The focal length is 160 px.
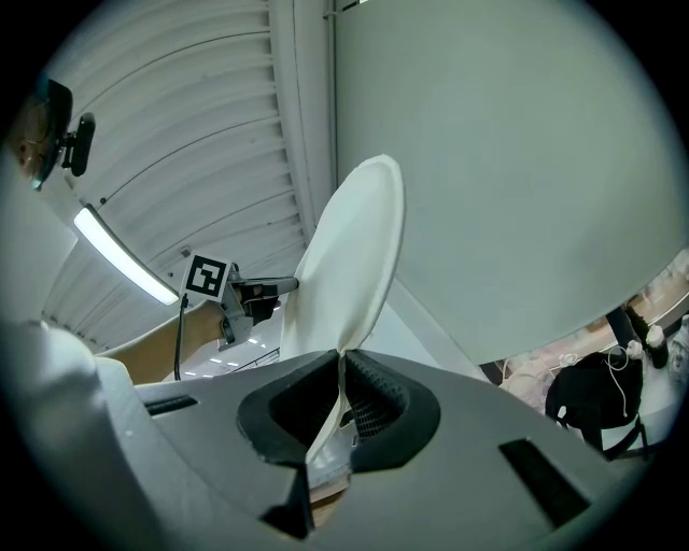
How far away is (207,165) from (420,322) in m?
1.979

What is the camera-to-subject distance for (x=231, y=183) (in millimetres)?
1104

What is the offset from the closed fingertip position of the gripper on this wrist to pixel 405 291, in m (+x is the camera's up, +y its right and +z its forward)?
(-0.084, 0.475, 1.076)

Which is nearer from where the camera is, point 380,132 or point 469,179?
point 469,179

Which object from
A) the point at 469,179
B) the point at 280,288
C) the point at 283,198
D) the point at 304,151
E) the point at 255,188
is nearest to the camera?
the point at 280,288

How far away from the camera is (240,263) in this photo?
1.715 metres

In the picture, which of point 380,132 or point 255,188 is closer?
point 380,132

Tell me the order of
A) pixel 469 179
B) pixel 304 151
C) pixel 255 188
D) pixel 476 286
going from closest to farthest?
1. pixel 469 179
2. pixel 476 286
3. pixel 304 151
4. pixel 255 188

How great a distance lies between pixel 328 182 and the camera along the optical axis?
135.0cm

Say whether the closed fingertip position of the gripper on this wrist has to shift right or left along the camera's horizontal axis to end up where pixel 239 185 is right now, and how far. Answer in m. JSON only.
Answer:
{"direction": "left", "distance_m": 0.889}

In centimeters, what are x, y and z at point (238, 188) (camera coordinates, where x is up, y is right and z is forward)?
(73.1, -91.2, 116.8)

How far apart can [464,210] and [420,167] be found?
280 mm

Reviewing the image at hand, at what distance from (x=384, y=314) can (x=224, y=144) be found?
6.064ft

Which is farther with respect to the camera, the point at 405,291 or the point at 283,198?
the point at 283,198

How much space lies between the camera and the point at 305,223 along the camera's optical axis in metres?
1.704

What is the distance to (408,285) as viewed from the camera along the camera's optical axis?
1.150 m

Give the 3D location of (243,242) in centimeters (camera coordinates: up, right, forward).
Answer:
(32.7, -107.2, 156.7)

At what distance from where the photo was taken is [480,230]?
53.4cm

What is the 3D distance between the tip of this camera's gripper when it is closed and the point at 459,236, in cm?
78.2

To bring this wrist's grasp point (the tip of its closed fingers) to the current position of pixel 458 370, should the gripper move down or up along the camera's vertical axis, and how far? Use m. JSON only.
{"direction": "down", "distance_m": 0.596}

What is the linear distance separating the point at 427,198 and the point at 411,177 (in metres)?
0.136

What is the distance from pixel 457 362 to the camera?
876 millimetres

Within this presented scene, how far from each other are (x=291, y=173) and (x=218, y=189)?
0.659m

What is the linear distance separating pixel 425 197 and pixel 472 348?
37.40 inches

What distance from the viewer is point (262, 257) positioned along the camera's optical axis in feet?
6.109

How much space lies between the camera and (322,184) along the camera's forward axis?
53.27 inches

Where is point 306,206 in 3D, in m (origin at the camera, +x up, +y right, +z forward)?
(0.663, -0.370, 1.514)
